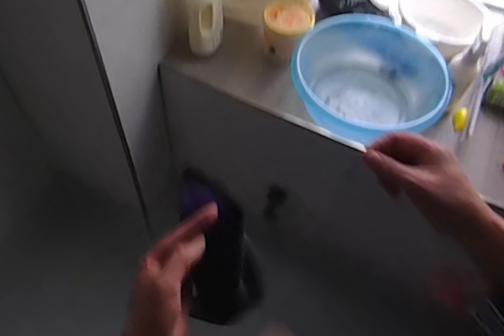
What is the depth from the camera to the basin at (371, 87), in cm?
106.5
